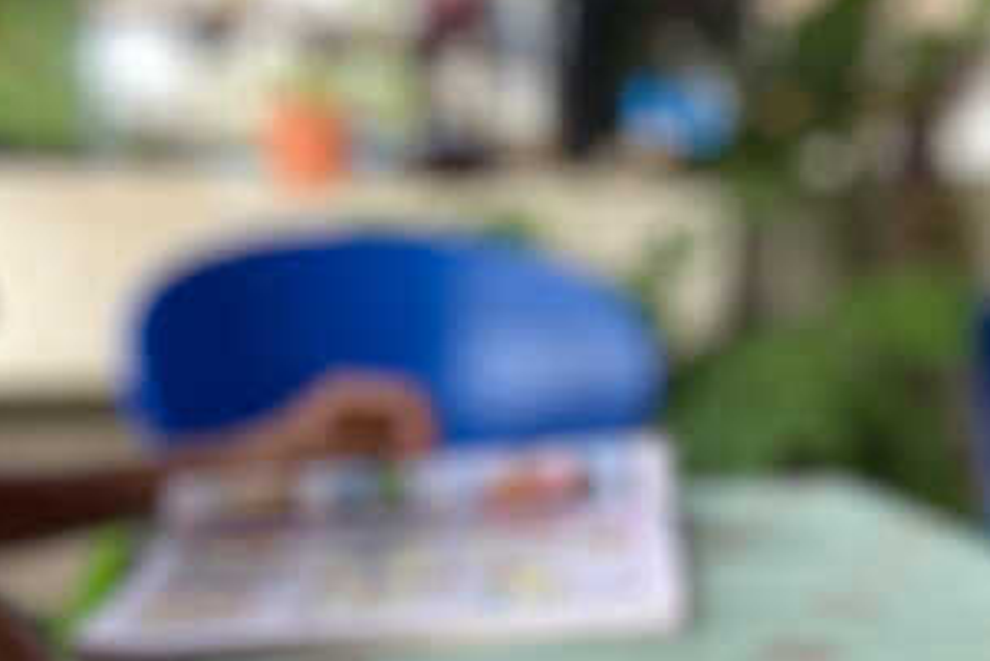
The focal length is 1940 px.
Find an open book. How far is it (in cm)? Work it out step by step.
Pixel: (409, 554)
Edge pixels: (80, 633), (672, 521)
Size in the image = sqrt((672 - 80)**2 + (633 - 521)**2) = 603 px
True size ~ 31.2 cm
Depth = focal length * true size / size in the image = 1940 * 31.2 / 603 = 100.4 cm
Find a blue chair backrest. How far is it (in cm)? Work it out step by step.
Pixel: (402, 327)
Edge pixels: (139, 327), (652, 340)
Size in the image = sqrt((652 - 139)**2 + (340 - 327)**2) = 513 px
True size ~ 44.0 cm
Depth = focal length * true size / size in the image = 1940 * 44.0 / 513 = 166.4 cm
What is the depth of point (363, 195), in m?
2.311
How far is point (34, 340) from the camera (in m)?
2.168
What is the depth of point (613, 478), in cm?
114.0
